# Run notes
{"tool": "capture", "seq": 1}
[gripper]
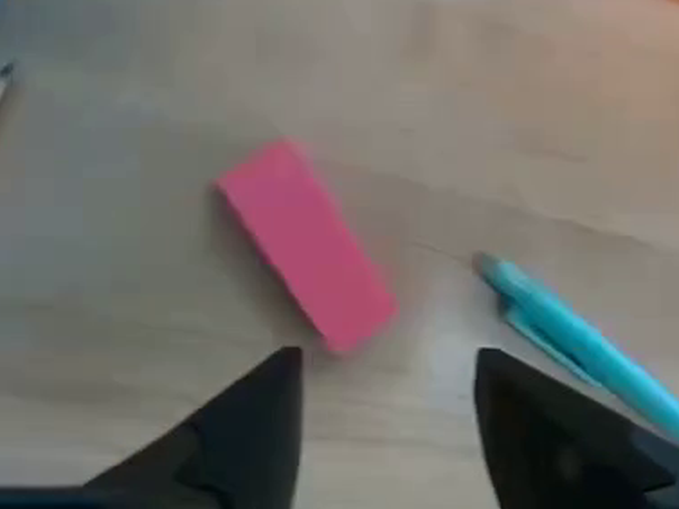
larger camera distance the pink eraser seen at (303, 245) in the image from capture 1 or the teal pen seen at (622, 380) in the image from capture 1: the teal pen
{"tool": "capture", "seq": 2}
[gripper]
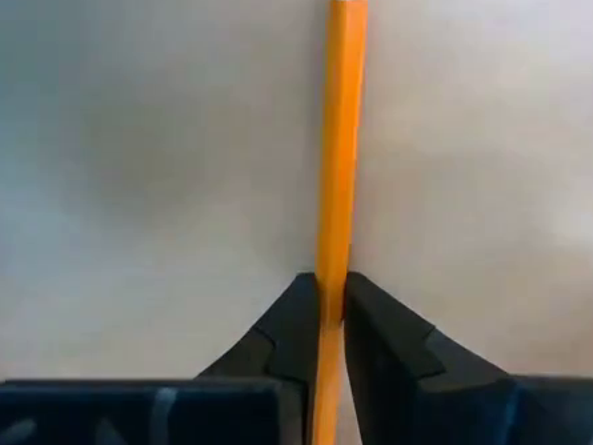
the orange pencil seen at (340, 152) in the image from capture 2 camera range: 8.5 centimeters
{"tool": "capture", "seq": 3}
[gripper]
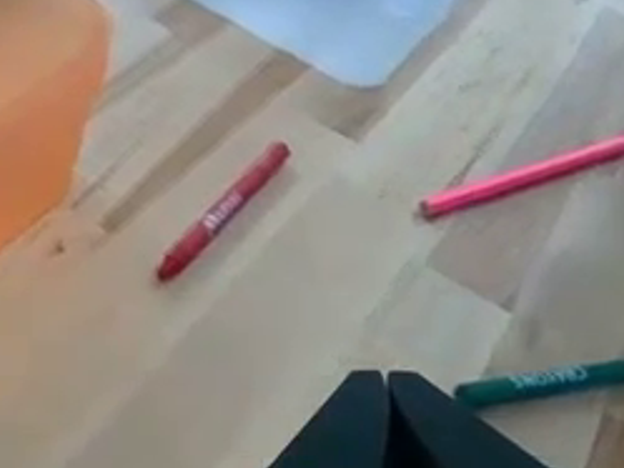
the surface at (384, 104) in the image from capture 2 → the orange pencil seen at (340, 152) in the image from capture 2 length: 1.2 centimeters
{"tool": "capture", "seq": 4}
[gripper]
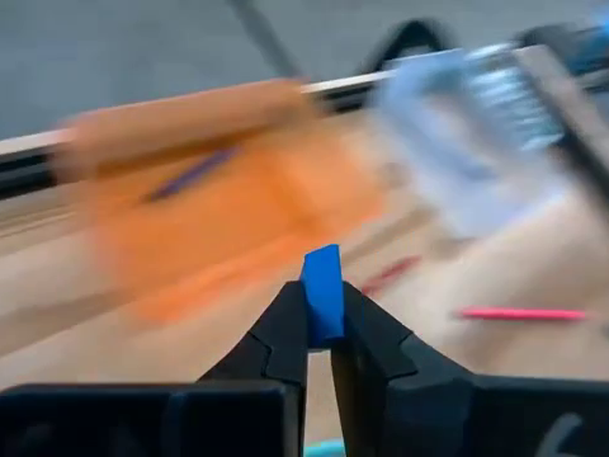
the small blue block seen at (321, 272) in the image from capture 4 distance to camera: 9.5 centimeters
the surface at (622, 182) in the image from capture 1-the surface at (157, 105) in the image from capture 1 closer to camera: the surface at (157, 105) in the image from capture 1
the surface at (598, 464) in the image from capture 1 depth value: 6.3 centimeters
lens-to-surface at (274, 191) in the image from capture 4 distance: 33.5 centimeters
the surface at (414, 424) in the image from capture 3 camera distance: 8.5 centimeters
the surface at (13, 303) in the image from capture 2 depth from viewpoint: 9.8 centimeters
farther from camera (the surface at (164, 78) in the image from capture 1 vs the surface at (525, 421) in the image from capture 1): the surface at (164, 78) in the image from capture 1
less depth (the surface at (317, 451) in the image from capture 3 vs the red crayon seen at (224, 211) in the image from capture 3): the surface at (317, 451) in the image from capture 3
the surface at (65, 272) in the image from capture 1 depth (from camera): 12.3 centimeters
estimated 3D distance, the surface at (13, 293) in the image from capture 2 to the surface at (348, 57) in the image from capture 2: 8.8 centimeters
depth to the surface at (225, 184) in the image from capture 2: 8.9 centimeters
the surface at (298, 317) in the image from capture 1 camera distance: 13.7 centimeters
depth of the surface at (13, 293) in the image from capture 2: 9.7 centimeters
